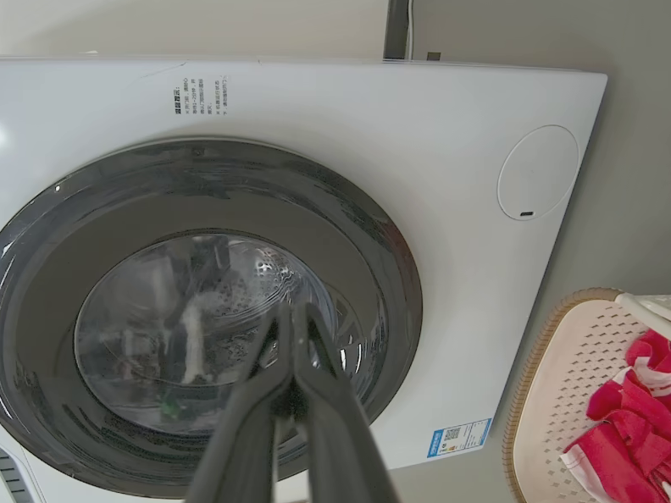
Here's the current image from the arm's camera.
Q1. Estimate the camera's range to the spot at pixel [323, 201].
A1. About 41.4cm.

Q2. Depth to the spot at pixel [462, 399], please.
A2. About 64.0cm.

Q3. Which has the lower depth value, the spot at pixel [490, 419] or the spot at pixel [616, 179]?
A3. The spot at pixel [616, 179].

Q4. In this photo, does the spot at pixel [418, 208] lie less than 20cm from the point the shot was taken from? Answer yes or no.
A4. No.

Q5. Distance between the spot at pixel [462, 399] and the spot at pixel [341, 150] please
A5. About 42.6cm.

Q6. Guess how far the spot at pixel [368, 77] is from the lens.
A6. About 41.8cm.

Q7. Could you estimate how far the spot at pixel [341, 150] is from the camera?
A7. About 43.5cm.

